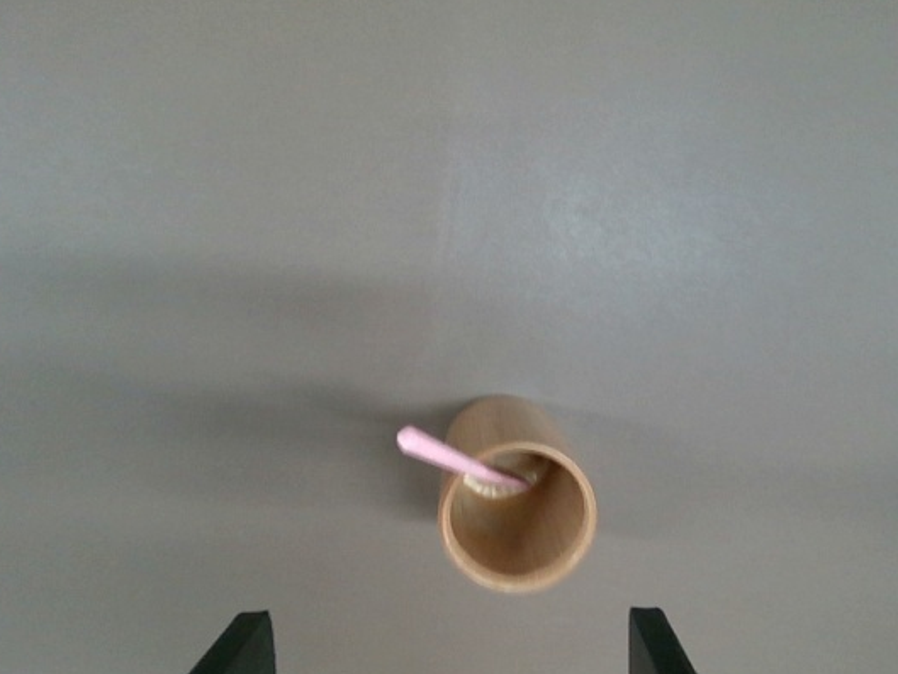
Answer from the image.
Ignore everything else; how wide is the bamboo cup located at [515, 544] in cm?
8.0 cm
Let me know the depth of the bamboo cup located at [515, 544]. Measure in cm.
39.2 cm
